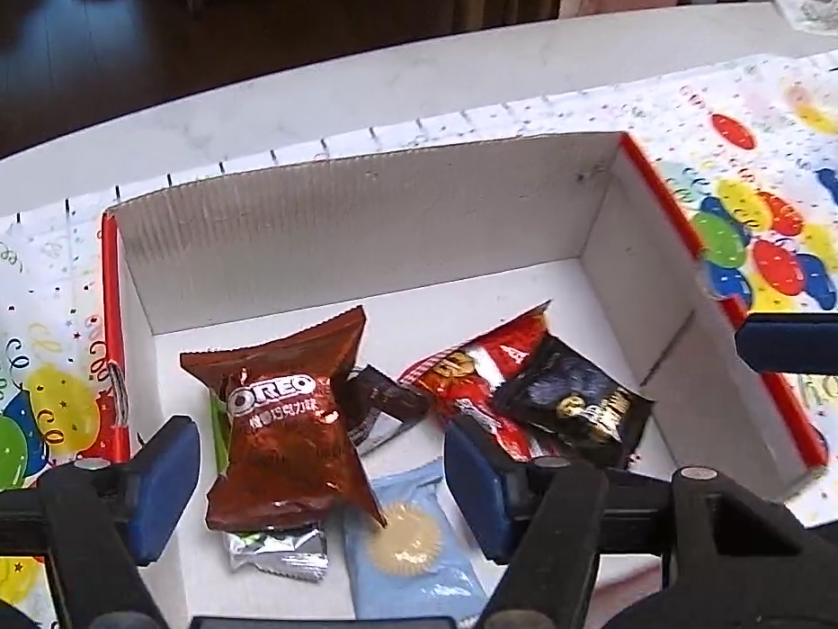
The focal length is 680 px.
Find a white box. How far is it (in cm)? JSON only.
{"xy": [375, 218], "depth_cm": 35.3}
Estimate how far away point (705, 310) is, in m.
0.286
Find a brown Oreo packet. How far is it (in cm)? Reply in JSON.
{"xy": [290, 426], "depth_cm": 27.4}
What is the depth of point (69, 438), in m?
0.334
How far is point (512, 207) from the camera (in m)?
0.367
